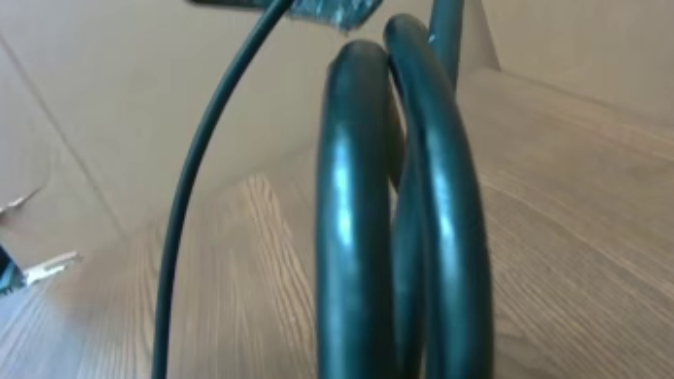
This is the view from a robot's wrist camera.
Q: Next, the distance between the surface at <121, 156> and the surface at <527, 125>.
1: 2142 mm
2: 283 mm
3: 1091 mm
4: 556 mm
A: 4
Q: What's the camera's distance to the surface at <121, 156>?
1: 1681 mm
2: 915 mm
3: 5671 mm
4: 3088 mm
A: 2
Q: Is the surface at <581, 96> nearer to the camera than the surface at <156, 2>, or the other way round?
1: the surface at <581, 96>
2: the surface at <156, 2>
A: 1
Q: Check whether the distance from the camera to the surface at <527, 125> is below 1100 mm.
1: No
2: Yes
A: 2
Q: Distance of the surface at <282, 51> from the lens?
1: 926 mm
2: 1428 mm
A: 1
